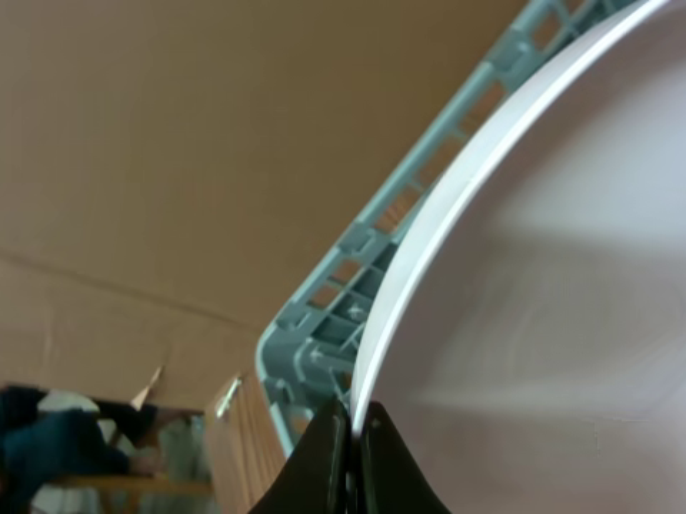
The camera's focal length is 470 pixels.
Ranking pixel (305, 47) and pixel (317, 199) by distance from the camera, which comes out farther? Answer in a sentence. Ranking pixel (305, 47) and pixel (317, 199) by depth, the farther comes out as pixel (317, 199).
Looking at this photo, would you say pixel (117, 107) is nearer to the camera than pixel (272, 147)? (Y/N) Y.
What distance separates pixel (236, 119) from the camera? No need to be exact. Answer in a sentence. Looking through the camera, pixel (236, 119) is about 42 cm away.
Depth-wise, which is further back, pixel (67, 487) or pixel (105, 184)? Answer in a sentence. Measured from the camera, the farther of pixel (67, 487) and pixel (105, 184) is pixel (67, 487).
